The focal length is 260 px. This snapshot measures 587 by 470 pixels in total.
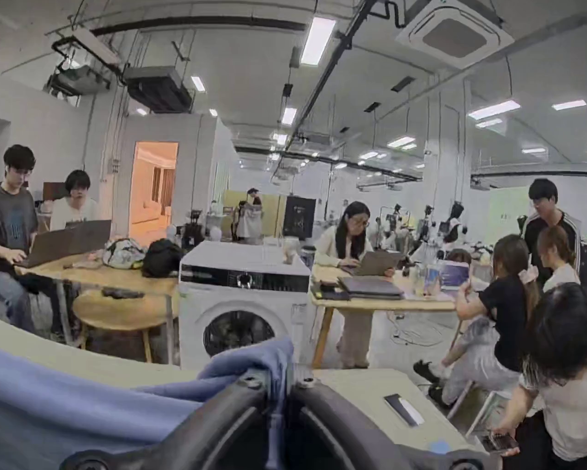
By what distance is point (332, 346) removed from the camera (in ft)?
6.629

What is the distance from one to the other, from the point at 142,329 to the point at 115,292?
521 millimetres

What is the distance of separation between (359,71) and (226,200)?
5.088m

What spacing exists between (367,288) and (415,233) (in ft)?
14.188

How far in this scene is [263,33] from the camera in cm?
474.3

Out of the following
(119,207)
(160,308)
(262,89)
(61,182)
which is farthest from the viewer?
(262,89)

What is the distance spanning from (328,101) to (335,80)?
1.345 meters

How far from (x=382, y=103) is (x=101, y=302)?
899.4cm

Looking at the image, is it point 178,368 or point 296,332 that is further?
point 296,332

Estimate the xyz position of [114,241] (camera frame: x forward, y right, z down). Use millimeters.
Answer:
(1141, -922, 22)

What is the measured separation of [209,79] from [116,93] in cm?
300.3

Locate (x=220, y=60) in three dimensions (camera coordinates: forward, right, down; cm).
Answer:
(574.8, -181.4, -462.9)

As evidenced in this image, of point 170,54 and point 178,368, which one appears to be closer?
point 178,368

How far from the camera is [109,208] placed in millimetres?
4933

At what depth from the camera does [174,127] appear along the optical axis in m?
5.314

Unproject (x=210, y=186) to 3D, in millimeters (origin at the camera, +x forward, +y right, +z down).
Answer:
(5890, -1930, -1154)

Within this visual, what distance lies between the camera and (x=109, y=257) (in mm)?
1112

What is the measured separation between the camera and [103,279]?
38.57 inches

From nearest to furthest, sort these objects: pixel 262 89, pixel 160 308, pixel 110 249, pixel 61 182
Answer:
1. pixel 110 249
2. pixel 160 308
3. pixel 61 182
4. pixel 262 89

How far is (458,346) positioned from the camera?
50.57 inches

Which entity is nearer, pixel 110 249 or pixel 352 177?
pixel 110 249

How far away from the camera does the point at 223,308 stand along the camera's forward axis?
3.568ft

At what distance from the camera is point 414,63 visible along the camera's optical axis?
5059mm
